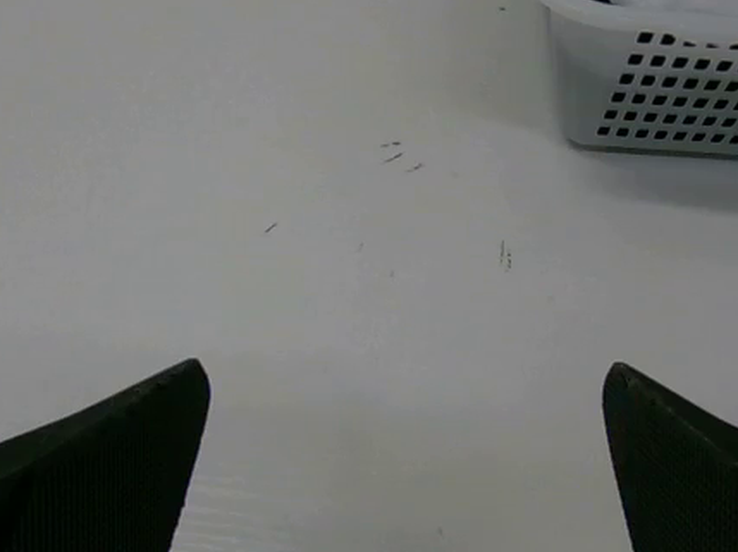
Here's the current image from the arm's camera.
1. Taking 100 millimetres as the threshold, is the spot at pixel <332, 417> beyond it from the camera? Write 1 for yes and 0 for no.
1
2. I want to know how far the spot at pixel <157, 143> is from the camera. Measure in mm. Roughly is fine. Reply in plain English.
Roughly 375 millimetres.
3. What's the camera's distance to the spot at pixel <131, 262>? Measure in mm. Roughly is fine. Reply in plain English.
325 millimetres or so.
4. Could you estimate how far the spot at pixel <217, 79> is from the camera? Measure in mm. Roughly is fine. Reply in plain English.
Looks like 409 millimetres.
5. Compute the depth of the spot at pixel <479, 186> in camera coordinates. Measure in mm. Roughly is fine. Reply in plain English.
It's 352 millimetres away.
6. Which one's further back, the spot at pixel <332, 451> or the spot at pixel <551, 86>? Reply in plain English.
The spot at pixel <551, 86>, by depth.
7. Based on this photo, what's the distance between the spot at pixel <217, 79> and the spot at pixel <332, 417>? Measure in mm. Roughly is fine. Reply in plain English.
That's roughly 231 millimetres.
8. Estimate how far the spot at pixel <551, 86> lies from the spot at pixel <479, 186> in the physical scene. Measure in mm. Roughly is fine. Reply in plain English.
roughly 101 millimetres
